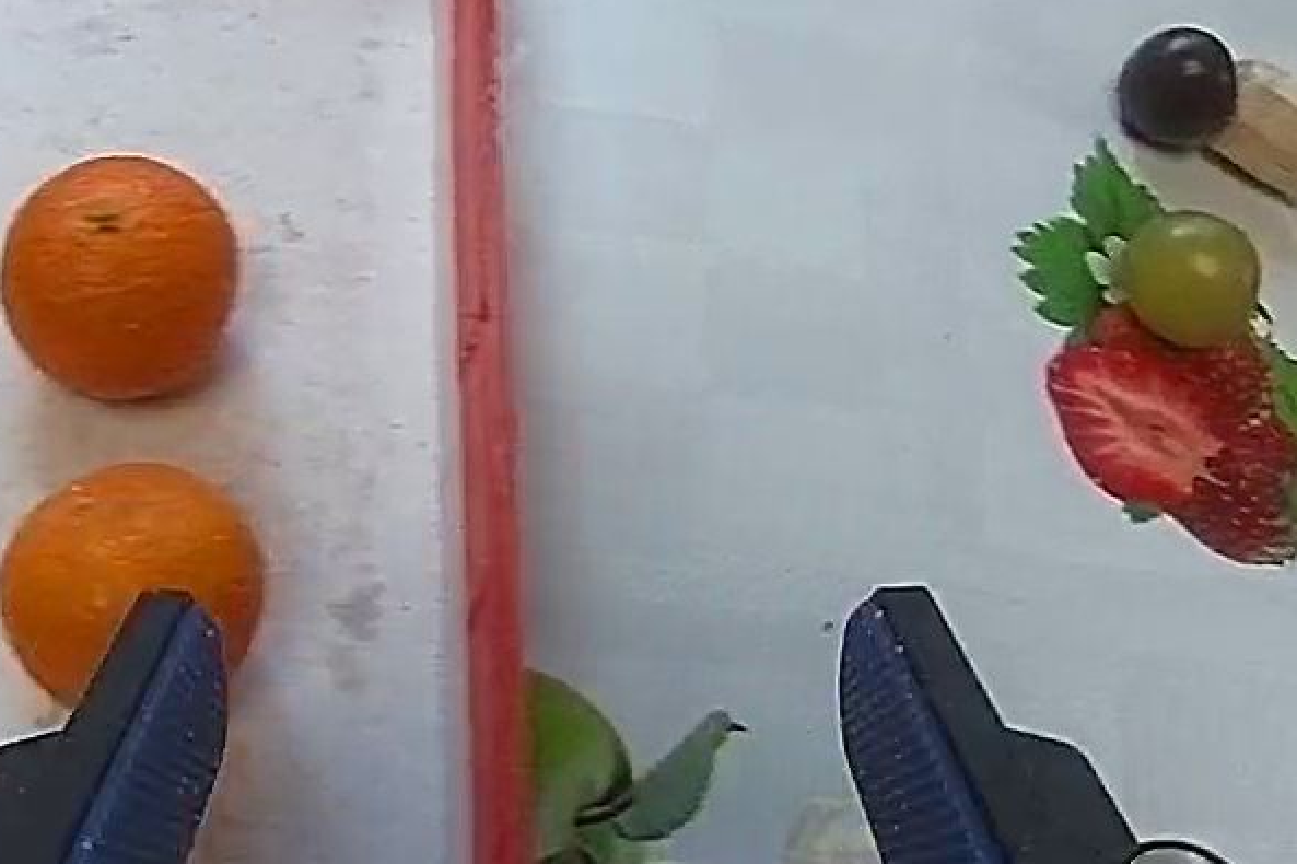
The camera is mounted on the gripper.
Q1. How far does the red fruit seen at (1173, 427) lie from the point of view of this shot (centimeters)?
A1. Approx. 23.0 cm.

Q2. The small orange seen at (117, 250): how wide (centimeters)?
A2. Approx. 3.4 cm.

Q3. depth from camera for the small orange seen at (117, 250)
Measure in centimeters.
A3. Approx. 18.1 cm.

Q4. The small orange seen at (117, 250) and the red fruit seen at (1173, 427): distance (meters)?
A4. Approx. 0.186 m.

